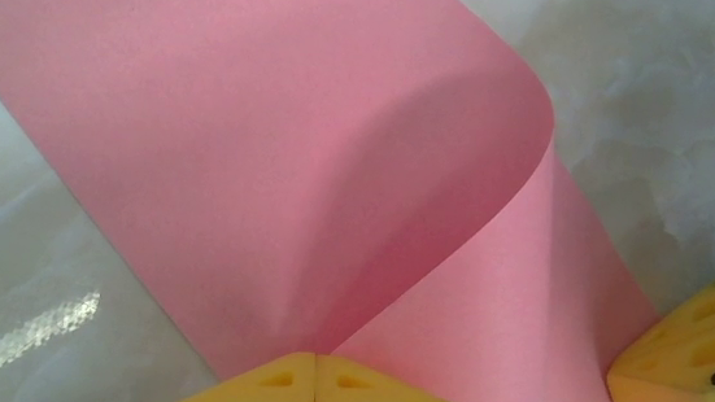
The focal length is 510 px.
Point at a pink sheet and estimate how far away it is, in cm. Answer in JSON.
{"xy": [308, 145], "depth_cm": 11.0}
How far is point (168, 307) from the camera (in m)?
0.101
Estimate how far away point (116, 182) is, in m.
0.099
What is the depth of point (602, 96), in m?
0.135
